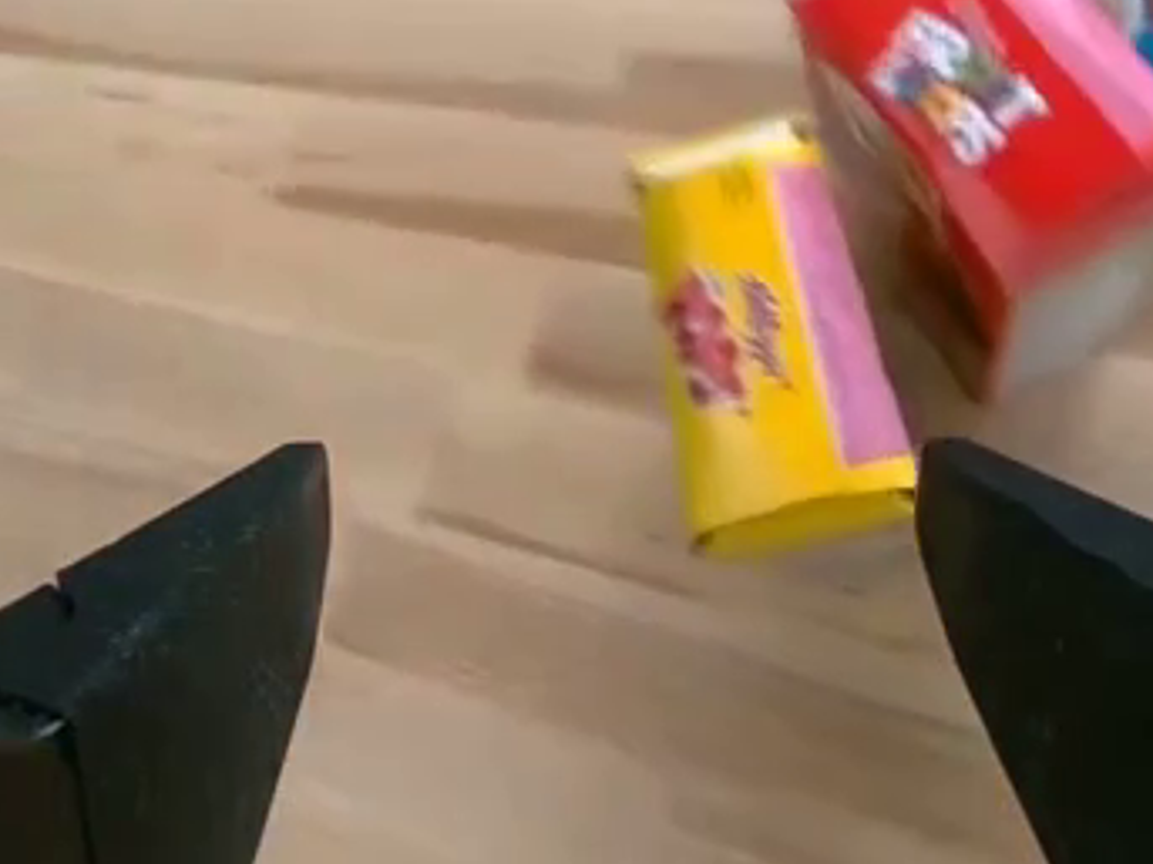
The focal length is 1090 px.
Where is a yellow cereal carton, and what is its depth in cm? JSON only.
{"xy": [791, 432], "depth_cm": 18.4}
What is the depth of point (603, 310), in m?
0.339
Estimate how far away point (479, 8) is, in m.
0.383
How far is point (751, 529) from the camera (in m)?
0.188
